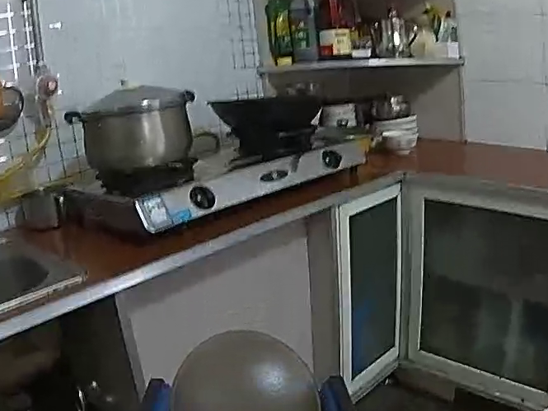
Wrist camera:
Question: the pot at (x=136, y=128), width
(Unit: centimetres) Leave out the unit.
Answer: 23.0

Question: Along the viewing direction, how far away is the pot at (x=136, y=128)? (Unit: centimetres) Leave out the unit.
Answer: 102.1

